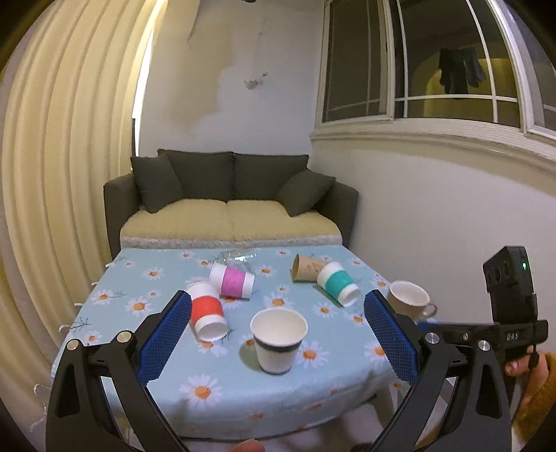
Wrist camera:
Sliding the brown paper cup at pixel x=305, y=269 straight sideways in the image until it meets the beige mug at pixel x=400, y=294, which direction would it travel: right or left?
right

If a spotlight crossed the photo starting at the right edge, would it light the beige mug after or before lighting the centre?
before

